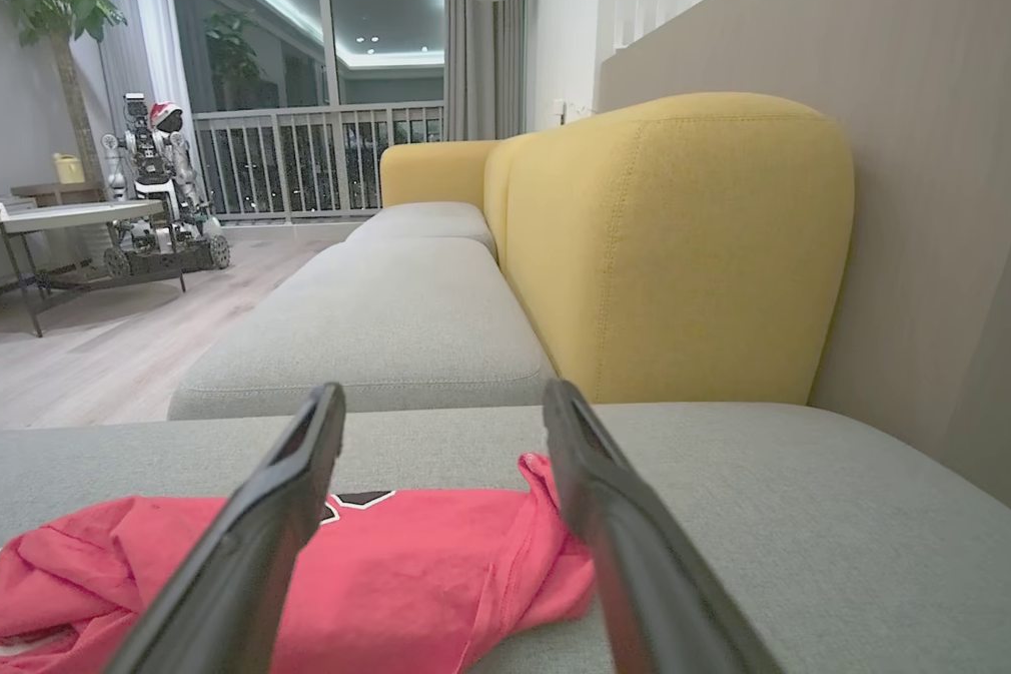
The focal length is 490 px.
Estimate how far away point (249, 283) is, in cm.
268.2
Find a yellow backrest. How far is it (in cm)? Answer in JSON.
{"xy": [682, 196], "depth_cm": 54.8}
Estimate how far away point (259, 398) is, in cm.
66.7
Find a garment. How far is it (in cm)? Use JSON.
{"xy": [437, 570], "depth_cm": 26.0}
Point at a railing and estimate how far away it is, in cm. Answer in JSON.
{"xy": [290, 159], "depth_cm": 397.8}
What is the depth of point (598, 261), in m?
0.61
